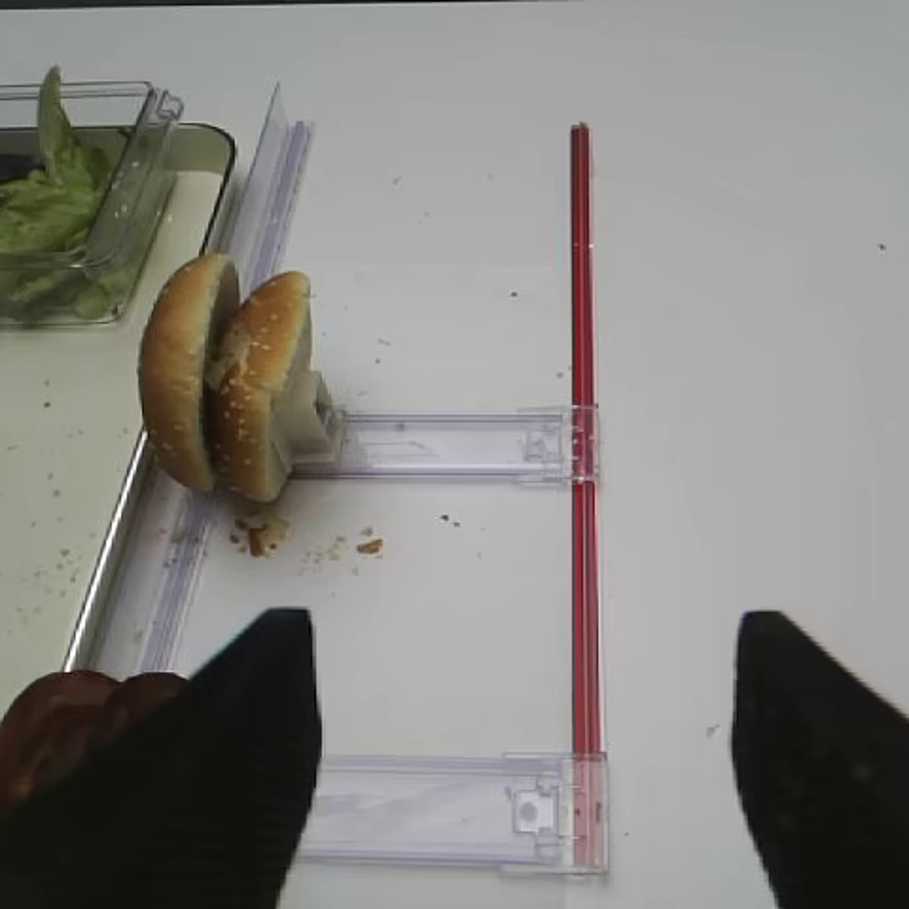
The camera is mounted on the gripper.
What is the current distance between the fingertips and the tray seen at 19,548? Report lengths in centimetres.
Approx. 34.0 cm
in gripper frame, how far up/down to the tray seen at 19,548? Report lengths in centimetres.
Down: 11.5 cm
